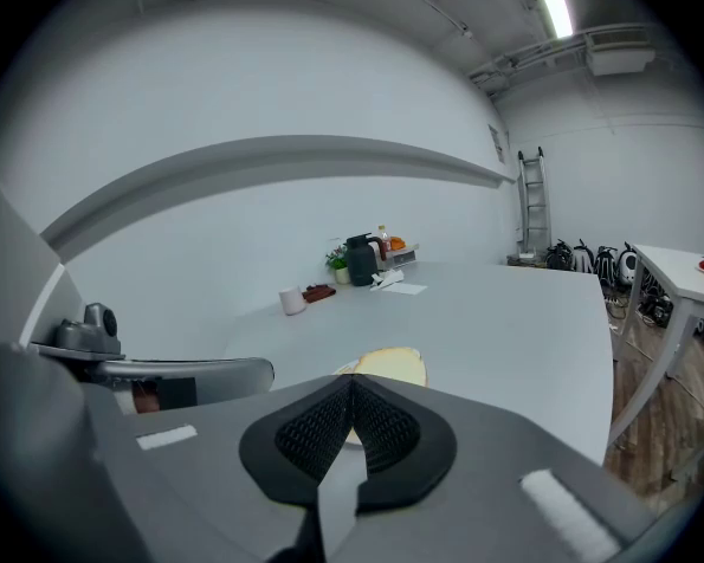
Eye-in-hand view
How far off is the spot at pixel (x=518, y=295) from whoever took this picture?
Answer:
approximately 35.3cm
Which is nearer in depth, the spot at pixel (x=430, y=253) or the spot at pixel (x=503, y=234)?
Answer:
the spot at pixel (x=430, y=253)
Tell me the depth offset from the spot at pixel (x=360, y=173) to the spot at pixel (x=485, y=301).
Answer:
approximately -56.5cm
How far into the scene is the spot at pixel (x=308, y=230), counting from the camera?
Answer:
approximately 84.8cm
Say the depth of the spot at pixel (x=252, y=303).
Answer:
approximately 76.5cm
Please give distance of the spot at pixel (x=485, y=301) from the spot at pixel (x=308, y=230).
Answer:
approximately 77.9cm
